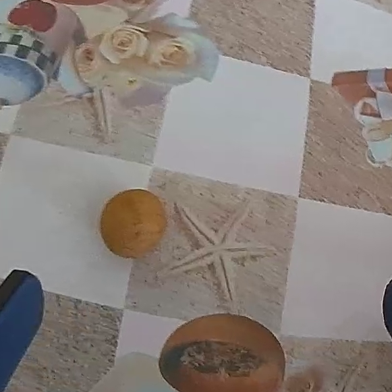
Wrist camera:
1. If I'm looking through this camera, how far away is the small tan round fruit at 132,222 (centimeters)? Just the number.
14.3
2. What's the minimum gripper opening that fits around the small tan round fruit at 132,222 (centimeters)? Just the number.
2.5
